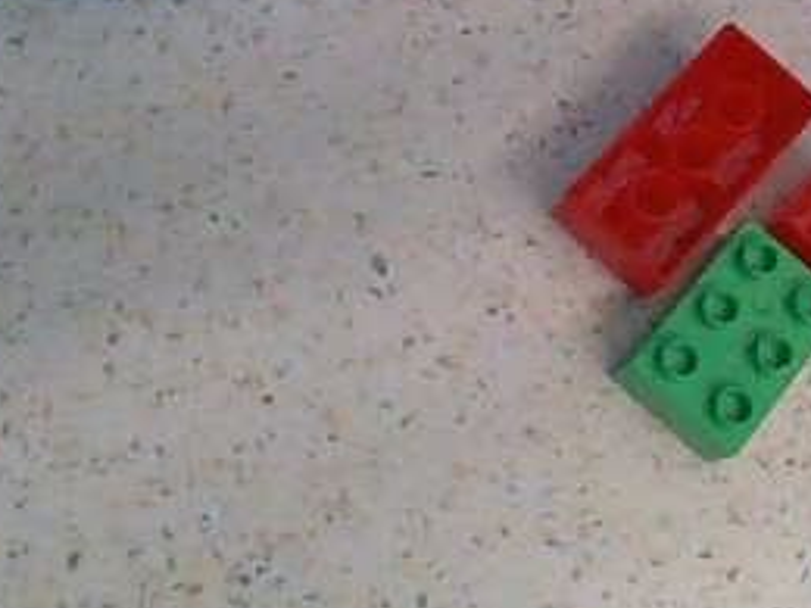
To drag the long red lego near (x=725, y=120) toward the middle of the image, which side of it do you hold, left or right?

Left.

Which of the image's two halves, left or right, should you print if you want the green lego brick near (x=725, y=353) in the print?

Right.

